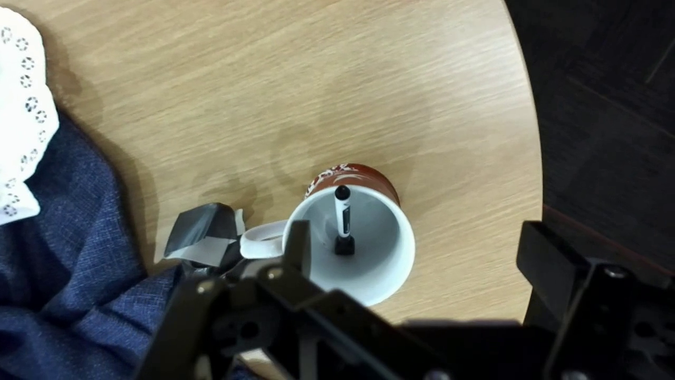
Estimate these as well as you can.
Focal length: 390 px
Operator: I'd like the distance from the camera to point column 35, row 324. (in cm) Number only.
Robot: 32.8
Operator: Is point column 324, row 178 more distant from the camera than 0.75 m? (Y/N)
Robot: N.
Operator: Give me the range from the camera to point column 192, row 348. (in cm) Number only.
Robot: 8.5
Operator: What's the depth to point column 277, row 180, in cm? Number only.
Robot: 34.8
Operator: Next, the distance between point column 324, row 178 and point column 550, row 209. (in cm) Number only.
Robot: 97.0
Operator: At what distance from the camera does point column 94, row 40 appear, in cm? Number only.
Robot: 32.8
